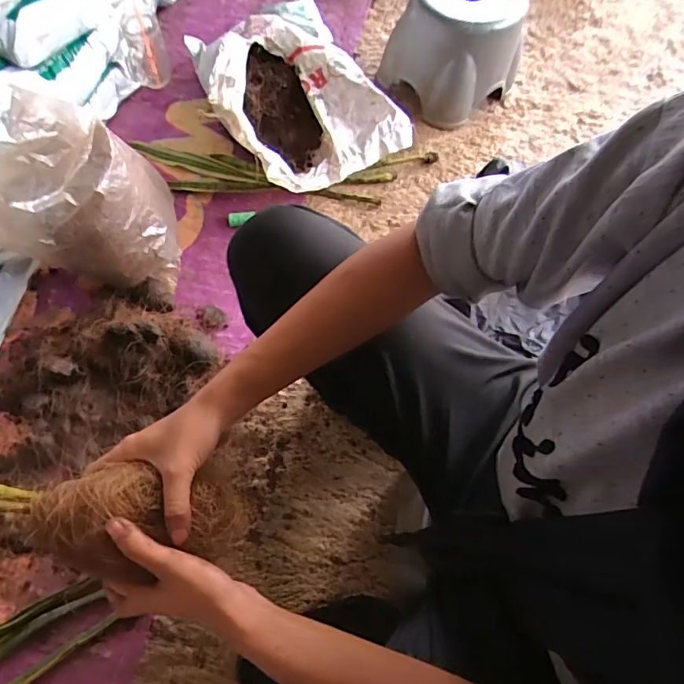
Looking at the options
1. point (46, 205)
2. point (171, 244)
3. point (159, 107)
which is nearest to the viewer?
point (46, 205)

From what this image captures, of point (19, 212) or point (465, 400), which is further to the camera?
point (19, 212)

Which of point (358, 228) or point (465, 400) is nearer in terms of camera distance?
point (465, 400)

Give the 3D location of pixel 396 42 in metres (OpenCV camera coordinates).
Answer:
(0.099, -0.586, 1.006)

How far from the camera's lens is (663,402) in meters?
0.24

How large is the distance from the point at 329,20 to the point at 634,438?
3.741 ft

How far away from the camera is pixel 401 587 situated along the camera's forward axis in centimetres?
64.5

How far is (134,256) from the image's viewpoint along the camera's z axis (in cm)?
73.7

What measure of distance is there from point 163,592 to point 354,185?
797 millimetres

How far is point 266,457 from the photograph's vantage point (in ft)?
2.32

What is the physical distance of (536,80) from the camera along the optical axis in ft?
3.61

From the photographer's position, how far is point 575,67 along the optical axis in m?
1.14

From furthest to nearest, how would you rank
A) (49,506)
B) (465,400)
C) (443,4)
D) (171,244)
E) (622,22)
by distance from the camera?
(622,22) → (443,4) → (171,244) → (465,400) → (49,506)

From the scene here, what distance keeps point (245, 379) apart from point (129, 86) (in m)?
0.94

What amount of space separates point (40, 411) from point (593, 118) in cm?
119.4

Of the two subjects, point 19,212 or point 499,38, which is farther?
point 499,38

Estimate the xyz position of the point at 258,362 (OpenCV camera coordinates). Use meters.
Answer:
(-0.068, 0.018, 0.367)

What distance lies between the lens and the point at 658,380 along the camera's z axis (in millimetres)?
255

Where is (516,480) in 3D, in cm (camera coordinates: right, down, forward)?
(11.5, 9.4, 32.4)

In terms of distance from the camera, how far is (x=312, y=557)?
2.148 feet

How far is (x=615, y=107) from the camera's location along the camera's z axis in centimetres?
111.2

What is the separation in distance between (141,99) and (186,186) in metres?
0.28

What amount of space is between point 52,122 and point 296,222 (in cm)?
39.4
